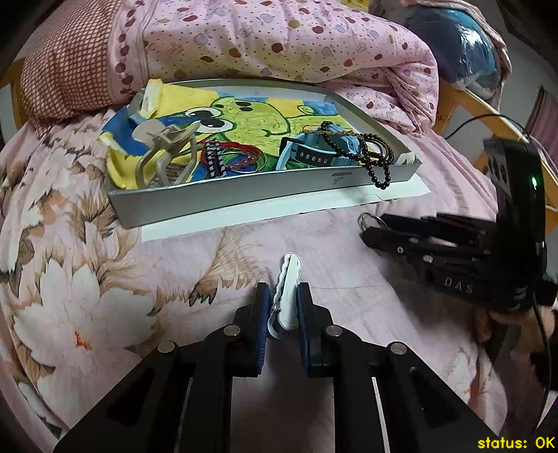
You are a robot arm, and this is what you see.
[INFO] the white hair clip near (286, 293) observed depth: 115mm
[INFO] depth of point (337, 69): 290mm
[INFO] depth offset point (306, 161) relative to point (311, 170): 38mm
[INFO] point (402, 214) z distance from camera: 205mm
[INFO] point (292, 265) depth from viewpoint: 133mm
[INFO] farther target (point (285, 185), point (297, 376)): point (285, 185)
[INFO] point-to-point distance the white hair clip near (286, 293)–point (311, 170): 94mm
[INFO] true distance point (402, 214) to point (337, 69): 290mm
